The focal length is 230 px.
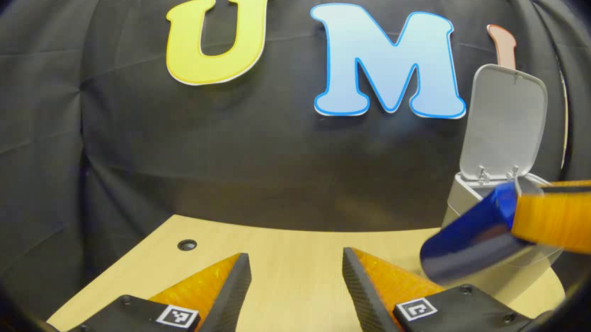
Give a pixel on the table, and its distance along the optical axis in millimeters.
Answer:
[289, 261], 587 millimeters

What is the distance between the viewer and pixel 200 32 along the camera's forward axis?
1.645 ft

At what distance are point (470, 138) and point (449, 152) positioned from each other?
289 millimetres

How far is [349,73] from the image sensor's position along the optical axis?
0.498 m

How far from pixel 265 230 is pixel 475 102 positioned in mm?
709

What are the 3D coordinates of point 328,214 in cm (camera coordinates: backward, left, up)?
(-65.7, -9.7, -16.6)

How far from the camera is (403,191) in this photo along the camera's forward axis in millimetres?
597

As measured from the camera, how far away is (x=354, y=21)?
0.449 metres

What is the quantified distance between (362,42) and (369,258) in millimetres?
549

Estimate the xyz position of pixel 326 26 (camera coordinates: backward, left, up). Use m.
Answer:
(-0.463, -0.082, 0.397)

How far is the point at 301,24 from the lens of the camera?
47.7 cm

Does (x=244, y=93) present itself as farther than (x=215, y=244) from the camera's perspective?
No

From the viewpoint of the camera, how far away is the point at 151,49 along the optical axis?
53.8 cm

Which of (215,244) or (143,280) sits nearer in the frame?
(143,280)

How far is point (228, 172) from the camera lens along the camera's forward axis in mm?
649

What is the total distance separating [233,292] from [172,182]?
717 millimetres

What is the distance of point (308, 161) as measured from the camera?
0.601 m

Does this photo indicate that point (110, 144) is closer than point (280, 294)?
No
